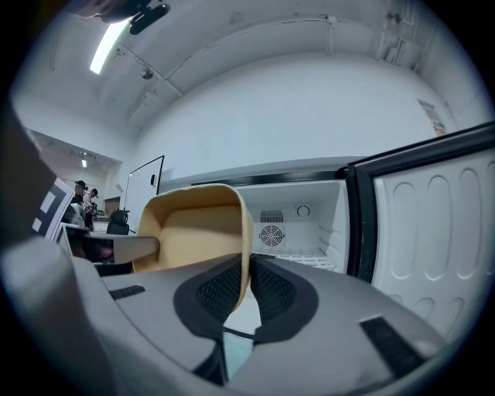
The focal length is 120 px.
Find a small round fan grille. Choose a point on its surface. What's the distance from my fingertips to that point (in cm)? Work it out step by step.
Where the fingertips would meet: pixel (241, 251), depth ≈ 10.7 cm
Small round fan grille: pixel (271, 235), depth ≈ 43.9 cm
Forward = object depth − fingertip depth = 43.9 − 10.7 = 33.2 cm
Right of the fingertips ≈ 9.6 cm
Down from the fingertips ≈ 9.9 cm
Distance = √(forward² + right² + down²) = √(33.2² + 9.6² + 9.9²) = 36.0 cm
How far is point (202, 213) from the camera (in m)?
0.15
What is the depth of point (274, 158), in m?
0.79
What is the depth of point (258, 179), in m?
0.27
